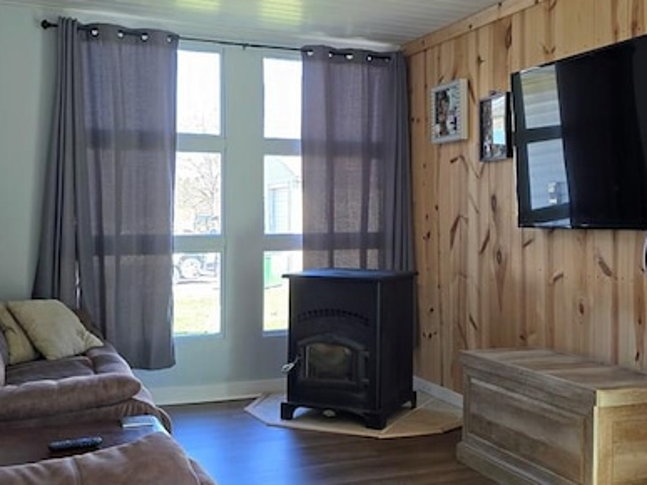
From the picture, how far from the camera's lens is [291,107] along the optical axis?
18.1 feet

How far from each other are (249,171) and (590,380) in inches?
116

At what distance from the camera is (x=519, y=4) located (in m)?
4.26

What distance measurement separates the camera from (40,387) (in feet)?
9.23

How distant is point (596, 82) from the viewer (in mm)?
3486

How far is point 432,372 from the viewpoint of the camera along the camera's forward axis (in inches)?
212

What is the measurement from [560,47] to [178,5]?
229cm

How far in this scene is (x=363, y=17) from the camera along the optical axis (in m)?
4.88

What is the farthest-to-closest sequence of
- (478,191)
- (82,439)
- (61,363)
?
(478,191) → (61,363) → (82,439)

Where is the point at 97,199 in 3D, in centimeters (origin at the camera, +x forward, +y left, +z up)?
(494, 139, 27)

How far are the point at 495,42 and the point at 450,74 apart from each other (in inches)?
22.4

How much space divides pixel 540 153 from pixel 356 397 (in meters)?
1.77

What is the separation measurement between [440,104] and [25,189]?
267cm

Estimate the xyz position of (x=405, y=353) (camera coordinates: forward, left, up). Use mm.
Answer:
(4803, -513, -691)

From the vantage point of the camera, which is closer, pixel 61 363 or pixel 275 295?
pixel 61 363

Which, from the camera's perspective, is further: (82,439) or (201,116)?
(201,116)

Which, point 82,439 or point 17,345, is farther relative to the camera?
point 17,345

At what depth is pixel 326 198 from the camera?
543 centimetres

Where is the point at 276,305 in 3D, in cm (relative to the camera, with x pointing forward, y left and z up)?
(555, 32, -44)

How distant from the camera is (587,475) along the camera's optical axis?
10.0 ft

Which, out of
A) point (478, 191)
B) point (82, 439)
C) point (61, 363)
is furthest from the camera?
point (478, 191)

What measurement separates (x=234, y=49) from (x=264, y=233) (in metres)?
1.28

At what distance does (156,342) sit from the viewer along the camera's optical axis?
5064 mm
